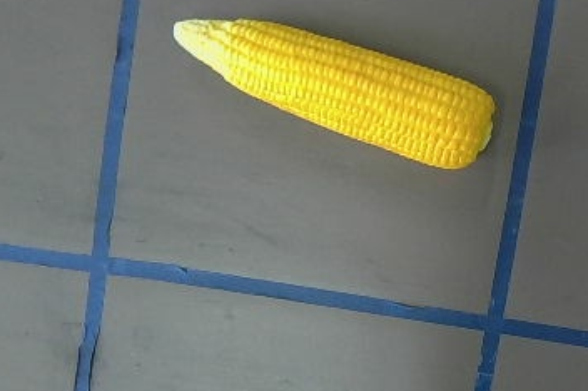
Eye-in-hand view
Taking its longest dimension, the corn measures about 18.4 centimeters.
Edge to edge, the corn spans 4.6 centimeters.
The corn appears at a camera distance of 41.0 centimeters.
